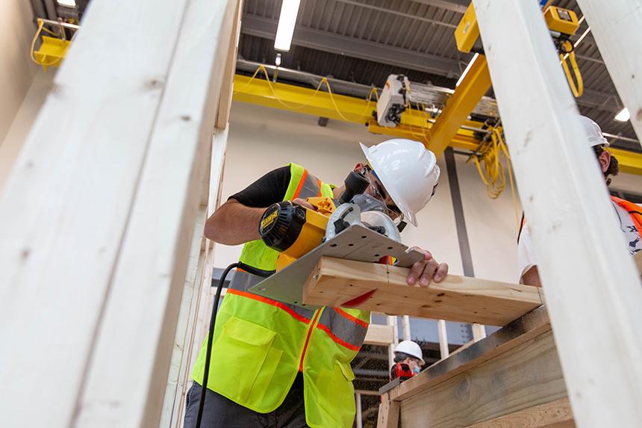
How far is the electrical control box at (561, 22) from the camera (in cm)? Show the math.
Opposite edges: (543, 15), (579, 24)
Real size: about 26.5 cm
Apparent size = sqrt((579 - 543)^2 + (24 - 15)^2) = 37 px
Focal length: about 450 px
Distance from the camera = focal length * real size / apparent size = 450 * 26.5 / 37 = 322.3 cm
